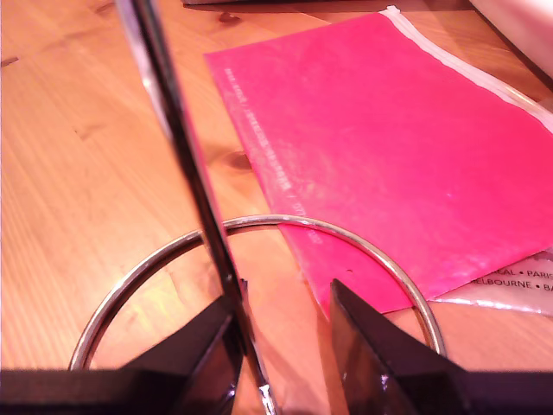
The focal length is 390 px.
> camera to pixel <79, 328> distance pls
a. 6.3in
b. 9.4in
a
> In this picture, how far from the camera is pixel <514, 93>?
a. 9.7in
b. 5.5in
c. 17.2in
a
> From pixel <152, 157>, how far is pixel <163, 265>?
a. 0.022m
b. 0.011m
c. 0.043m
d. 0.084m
d
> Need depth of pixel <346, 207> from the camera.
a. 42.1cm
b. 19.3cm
b
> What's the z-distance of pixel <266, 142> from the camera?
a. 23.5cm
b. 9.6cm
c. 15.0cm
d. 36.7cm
a
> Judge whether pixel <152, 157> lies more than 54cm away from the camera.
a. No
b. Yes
a
